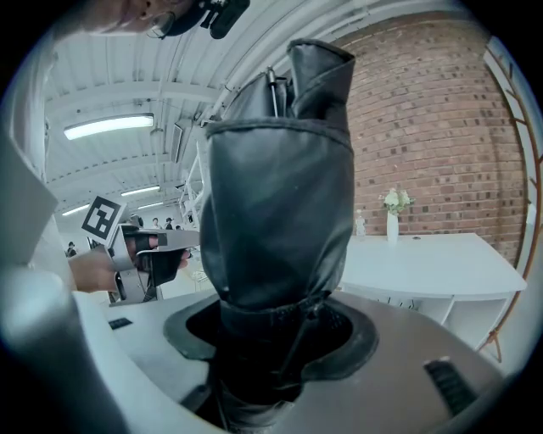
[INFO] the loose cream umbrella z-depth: No loose cream umbrella visible.
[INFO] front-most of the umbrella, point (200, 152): The umbrella.
